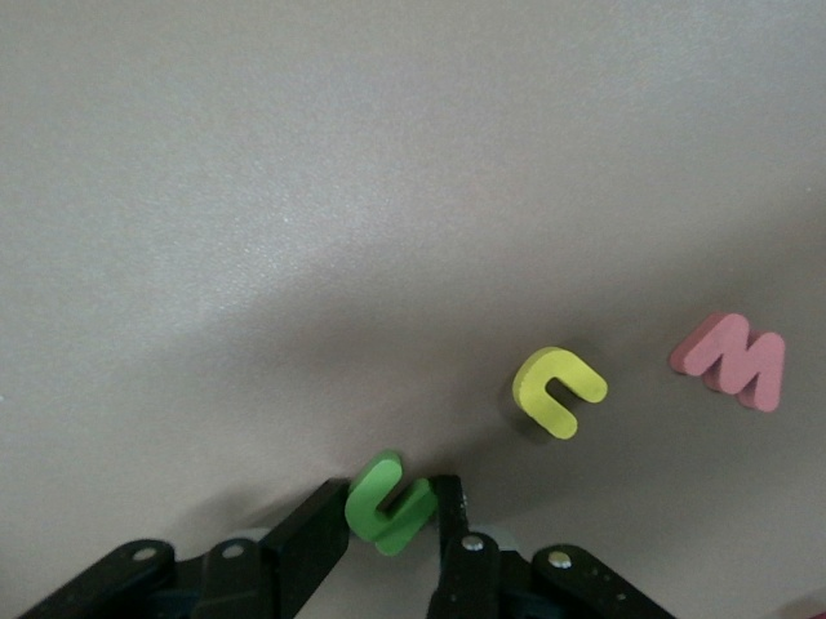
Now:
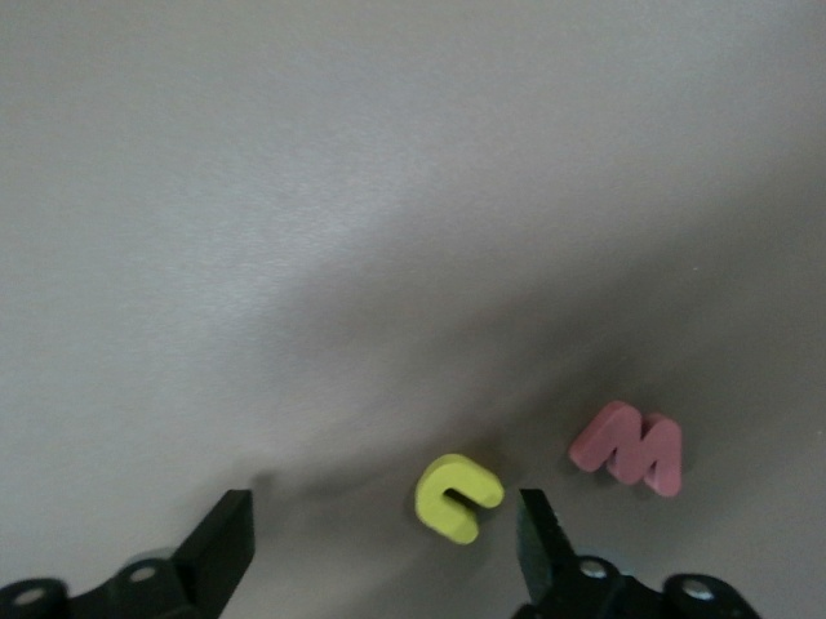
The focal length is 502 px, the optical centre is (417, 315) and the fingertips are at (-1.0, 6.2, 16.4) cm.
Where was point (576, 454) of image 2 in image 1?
[681, 357]
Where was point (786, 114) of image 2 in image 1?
out of view
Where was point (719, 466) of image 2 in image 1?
[813, 389]
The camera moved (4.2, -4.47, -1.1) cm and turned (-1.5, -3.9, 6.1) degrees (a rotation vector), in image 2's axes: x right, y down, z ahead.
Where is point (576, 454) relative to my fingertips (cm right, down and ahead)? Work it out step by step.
Same point in image 1: (681, 357)
Lens distortion: small
Without the rotation = (681, 357) rotated by (1.5, 3.9, -6.1) degrees = (728, 314)
Disparity in x = 728 − 576 = 152 px
Pixels from centre = 728 − 417 = 311 px
Depth = (focal length × move right − pixels from centre × move ahead) / disparity = (502 × 4.2 − 311 × (-1.1)) / 152 = (2108.4 − (-342.1)) / 152 = 2450.5 / 152 = 16.1 cm
Right of the camera = (x − centre x) × depth / focal length = (576 − 417) × 16.1 / 502 = 5.1 cm
Down from the camera = (y − centre y) × depth / focal length = (454 − 315) × 16.1 / 502 = 4.5 cm
From the fingertips = (right, down, depth) − fingertips = (5.1, 4.5, 16.1) − (-1.0, 6.2, 16.4) = (6.1, -1.7, -0.3) cm
Would the fingertips close on that exact spot? no
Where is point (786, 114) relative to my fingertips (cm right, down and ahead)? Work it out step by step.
Same point in image 1: out of view, so can't triangulate
Depth ≈ 15.8 cm
Right of the camera ≈ 11.8 cm
Down from the camera ≈ -6.4 cm
From the fingertips = (right, down, depth) − fingertips = (11.8, -6.4, 15.8) − (-1.0, 6.2, 16.4) = (12.8, -12.6, -0.6) cm
Would the fingertips close on that exact spot? no
